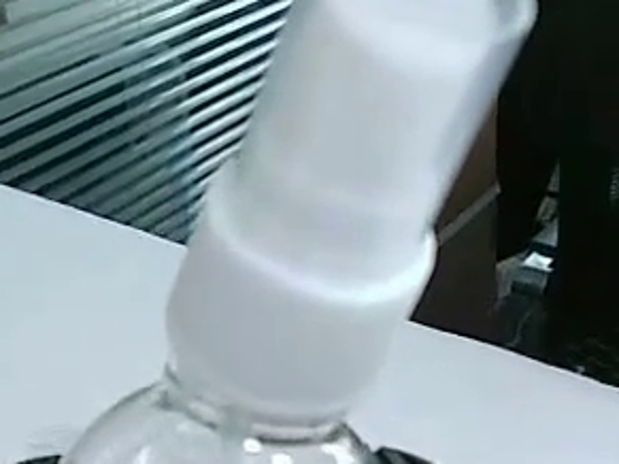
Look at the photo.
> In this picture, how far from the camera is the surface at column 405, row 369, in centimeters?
About 51.6 cm
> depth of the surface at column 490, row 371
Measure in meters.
About 0.513 m
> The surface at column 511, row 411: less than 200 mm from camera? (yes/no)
No
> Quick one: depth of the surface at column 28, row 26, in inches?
About 34.8 in
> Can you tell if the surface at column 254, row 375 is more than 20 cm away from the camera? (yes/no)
No
